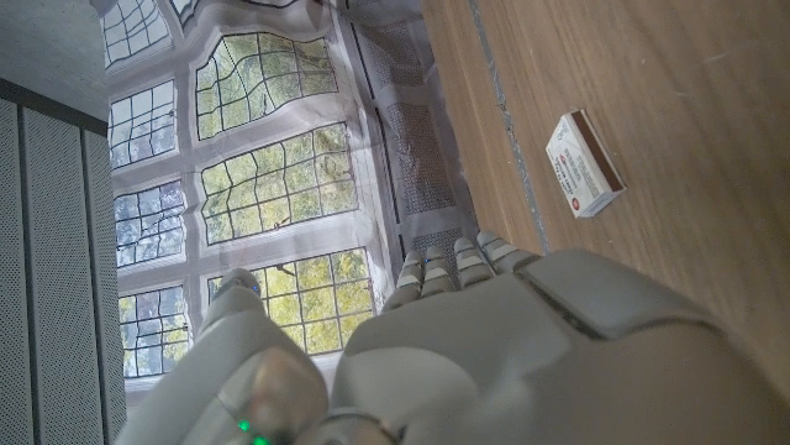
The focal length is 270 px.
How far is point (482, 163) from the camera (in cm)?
41.3
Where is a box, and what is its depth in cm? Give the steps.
Location: (588, 177)
Edge pixels: (559, 121), (602, 206)
Span in the image = sqrt((602 - 559)^2 + (206 - 121)^2) = 95 px
Physical span ≈ 5.5 cm
Distance = focal length * physical span / span in the image = 270 * 5.5 / 95 = 15.6 cm
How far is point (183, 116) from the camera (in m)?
0.616
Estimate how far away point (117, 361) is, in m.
1.137
